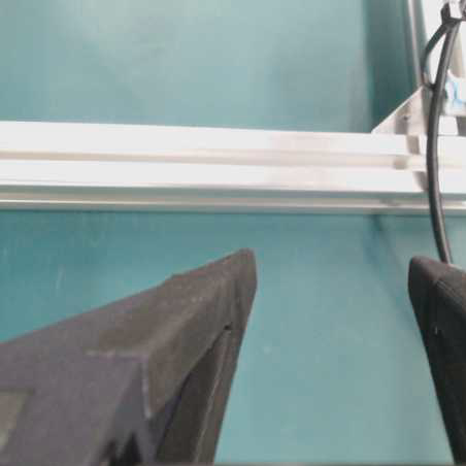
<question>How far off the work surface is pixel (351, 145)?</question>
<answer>2.9 centimetres</answer>
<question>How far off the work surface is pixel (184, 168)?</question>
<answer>2.8 centimetres</answer>
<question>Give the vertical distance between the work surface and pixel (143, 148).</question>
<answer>2.9 centimetres</answer>
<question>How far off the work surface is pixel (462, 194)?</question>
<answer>2.6 centimetres</answer>
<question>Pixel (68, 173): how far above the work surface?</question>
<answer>2.9 centimetres</answer>
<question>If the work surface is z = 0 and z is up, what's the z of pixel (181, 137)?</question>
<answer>2.9 centimetres</answer>
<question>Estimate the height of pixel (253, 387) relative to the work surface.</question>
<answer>0.0 centimetres</answer>
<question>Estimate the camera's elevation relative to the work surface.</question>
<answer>29.6 centimetres</answer>
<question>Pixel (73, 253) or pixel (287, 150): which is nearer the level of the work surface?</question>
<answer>Pixel (73, 253)</answer>
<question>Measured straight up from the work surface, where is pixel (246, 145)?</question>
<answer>2.9 centimetres</answer>
